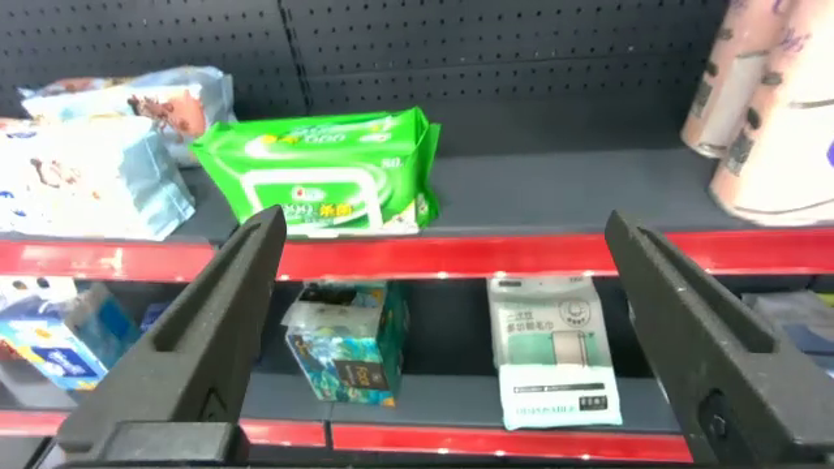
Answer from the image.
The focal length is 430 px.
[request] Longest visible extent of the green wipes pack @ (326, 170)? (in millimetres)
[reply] 185 mm
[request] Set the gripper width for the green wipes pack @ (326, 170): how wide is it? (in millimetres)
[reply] 109 mm
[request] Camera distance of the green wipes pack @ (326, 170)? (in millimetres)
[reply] 345 mm
